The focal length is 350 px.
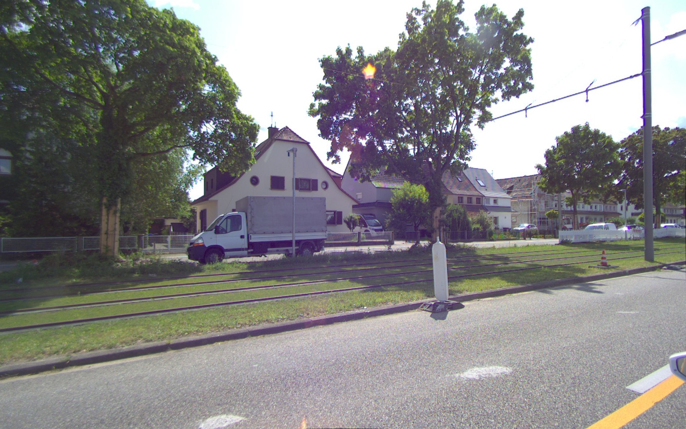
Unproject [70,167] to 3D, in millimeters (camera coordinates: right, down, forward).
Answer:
(-13223, -2268, 16908)

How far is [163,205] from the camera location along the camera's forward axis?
21170 mm

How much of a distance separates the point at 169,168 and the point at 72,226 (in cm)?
687

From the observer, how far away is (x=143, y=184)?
61.5 feet

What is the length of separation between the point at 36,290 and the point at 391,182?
3719 cm

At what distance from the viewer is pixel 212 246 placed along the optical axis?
14.1 metres

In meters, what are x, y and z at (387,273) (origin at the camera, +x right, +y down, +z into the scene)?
(1.29, 1.68, 10.93)

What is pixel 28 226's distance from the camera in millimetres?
17422

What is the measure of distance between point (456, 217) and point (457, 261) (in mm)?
23888

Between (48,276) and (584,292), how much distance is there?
46.0ft

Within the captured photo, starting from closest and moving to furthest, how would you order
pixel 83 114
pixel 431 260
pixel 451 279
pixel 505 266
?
pixel 431 260 → pixel 451 279 → pixel 505 266 → pixel 83 114

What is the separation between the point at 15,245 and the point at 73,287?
12538 millimetres

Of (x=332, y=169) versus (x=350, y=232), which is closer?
(x=350, y=232)

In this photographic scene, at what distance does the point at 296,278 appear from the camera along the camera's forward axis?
10.0 m

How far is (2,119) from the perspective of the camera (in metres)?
11.5

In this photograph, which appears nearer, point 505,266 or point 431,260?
point 431,260

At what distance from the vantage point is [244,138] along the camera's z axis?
48.8 ft

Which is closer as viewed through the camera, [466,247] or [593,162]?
[466,247]

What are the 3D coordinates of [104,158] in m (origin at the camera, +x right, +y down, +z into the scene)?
(-8.44, -1.96, 12.32)

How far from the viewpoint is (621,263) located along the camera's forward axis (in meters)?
12.4

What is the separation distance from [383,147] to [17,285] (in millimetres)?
20246

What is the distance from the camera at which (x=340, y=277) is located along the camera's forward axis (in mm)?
10142

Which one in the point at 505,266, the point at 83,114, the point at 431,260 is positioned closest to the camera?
the point at 431,260
